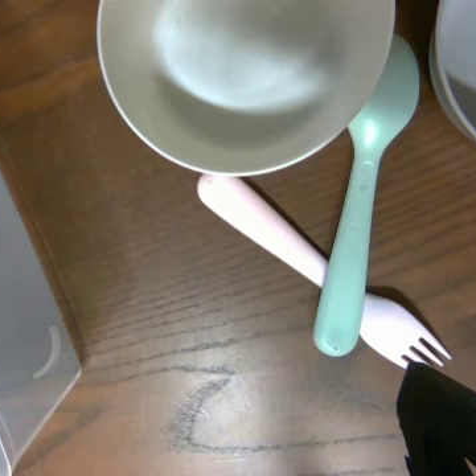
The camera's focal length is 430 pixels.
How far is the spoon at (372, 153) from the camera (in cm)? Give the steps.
Real span ≈ 15.7 cm
Edge pixels: (322, 352), (401, 39)
Span in pixels = √((401 - 322)² + (352 - 39)²) = 323 px
Depth = focal length × real span / span in pixels = 430 × 15.7 / 323 = 20.9 cm
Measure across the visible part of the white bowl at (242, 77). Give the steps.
Real span ≈ 11.3 cm
Edge pixels: (109, 87), (373, 87)
Span in pixels = 373 - 109 = 264 px
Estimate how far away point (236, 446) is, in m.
0.25
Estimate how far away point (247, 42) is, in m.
0.22
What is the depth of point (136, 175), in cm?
23.8
